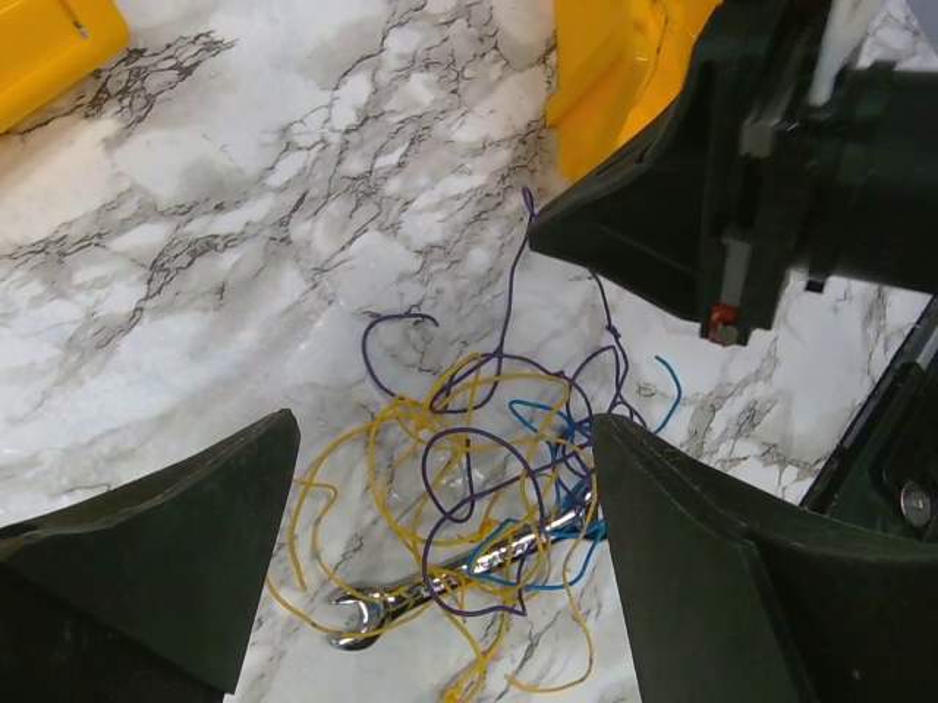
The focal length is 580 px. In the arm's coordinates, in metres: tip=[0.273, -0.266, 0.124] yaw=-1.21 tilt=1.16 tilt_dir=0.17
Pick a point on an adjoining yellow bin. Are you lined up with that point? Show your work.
Adjoining yellow bin: at (623, 50)
Going straight down, the gripper lands at: (357, 457)
Error right in the image: about 0.089 m
Error up in the image: about 0.172 m
Image right, in the arm's axes = (cos(yaw), sin(yaw)) = (cos(-1.21), sin(-1.21)) = (0.353, -0.936)
Image up, in the arm's axes = (-sin(yaw), cos(yaw)) = (0.936, 0.353)
Move = error right * image right + error up * image up = 0.089 * (0.353, -0.936) + 0.172 * (0.936, 0.353) = (0.192, -0.023) m
Goal = tip + move = (0.273, -0.266) + (0.192, -0.023) = (0.465, -0.289) m
Distance to move = sqrt(0.192^2 + (-0.023)^2) = 0.193 m
Lined up (within 0.02 m)? 0.193 >= 0.02, so no
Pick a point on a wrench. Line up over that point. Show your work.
Wrench: at (375, 614)
Going straight down, the gripper lands at: (357, 457)
Error right in the image: about 0.010 m
Error up in the image: about -0.064 m
Image right, in the arm's axes = (cos(yaw), sin(yaw)) = (cos(-1.21), sin(-1.21)) = (0.353, -0.936)
Image up, in the arm's axes = (-sin(yaw), cos(yaw)) = (0.936, 0.353)
Move = error right * image right + error up * image up = 0.010 * (0.353, -0.936) + (-0.064) * (0.936, 0.353) = (-0.056, -0.032) m
Goal = tip + move = (0.273, -0.266) + (-0.056, -0.032) = (0.217, -0.298) m
Distance to move = sqrt((-0.056)^2 + (-0.032)^2) = 0.064 m
Lined up already (within 0.02 m)? 0.064 >= 0.02, so no
